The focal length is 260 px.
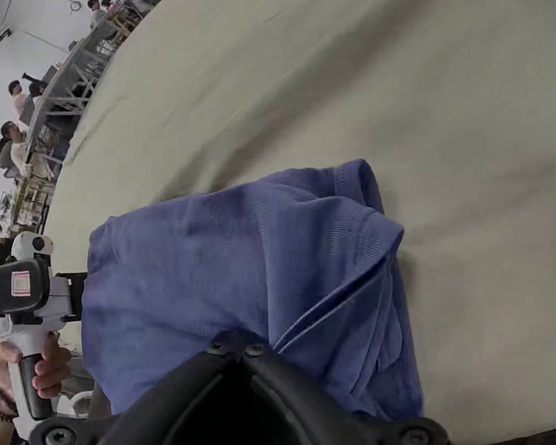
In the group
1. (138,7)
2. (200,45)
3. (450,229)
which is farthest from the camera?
(138,7)

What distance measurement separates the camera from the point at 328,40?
17.0cm

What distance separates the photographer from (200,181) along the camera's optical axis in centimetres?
20.4

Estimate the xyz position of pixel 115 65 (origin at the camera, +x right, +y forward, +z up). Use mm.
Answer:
(-678, 823, 693)

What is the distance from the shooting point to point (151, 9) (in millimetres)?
3029

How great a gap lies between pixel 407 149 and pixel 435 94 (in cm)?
3.9

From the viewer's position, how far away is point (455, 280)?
9.4cm

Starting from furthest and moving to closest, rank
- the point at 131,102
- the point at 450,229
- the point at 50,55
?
the point at 50,55 > the point at 131,102 > the point at 450,229

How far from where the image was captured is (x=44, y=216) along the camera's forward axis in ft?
4.729

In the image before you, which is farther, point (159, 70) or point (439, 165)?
point (159, 70)

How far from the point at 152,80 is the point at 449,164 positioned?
0.476 metres

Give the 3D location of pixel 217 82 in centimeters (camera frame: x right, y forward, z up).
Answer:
(-6.0, 24.2, 14.9)

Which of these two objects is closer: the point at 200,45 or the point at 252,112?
the point at 252,112

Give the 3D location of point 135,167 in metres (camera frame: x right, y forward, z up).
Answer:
(-0.186, 0.299, 0.075)

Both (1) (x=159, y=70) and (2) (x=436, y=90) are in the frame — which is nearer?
(2) (x=436, y=90)

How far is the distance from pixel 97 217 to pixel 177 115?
22.2cm

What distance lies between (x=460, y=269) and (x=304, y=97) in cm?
14.3

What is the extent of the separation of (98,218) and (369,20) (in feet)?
1.417

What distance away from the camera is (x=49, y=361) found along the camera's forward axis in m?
0.175

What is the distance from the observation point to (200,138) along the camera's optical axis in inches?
8.84

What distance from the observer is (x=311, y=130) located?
15.7 centimetres

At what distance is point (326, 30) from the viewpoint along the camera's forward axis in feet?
0.574

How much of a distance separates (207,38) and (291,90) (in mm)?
245
